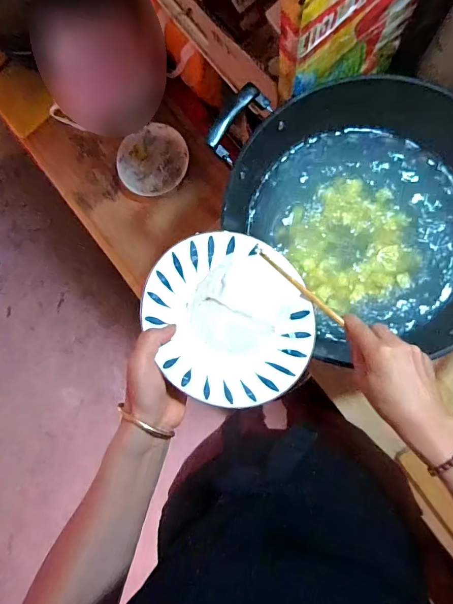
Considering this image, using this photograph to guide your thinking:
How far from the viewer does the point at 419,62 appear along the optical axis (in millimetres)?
614

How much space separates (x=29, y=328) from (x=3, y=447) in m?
0.57

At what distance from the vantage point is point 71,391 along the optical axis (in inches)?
63.52

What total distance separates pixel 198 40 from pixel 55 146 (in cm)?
54.4

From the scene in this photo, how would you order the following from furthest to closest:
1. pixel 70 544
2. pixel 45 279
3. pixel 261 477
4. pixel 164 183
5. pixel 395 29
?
pixel 45 279
pixel 164 183
pixel 395 29
pixel 261 477
pixel 70 544

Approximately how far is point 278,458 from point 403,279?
316 millimetres

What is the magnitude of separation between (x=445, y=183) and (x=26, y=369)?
1674 mm

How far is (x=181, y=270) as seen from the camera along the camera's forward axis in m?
0.43

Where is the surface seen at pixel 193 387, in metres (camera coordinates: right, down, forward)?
(-0.033, 0.087, 0.381)

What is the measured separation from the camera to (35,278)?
160.5cm

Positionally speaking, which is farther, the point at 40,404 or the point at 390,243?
the point at 40,404

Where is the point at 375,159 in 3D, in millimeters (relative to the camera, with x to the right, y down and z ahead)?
(225, -215, 565)

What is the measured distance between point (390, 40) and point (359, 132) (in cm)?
13.7

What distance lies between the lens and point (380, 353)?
14.51 inches

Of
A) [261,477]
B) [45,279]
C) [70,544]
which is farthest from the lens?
[45,279]

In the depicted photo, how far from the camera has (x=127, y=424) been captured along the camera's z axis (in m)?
0.35

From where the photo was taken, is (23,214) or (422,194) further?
(23,214)

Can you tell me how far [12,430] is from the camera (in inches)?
65.62

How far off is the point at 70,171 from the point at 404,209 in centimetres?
86.3

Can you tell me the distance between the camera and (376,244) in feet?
1.81

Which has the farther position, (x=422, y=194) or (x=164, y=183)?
(x=164, y=183)

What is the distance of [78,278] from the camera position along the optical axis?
1592 millimetres

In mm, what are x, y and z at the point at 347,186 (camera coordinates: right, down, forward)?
(182, -174, 566)
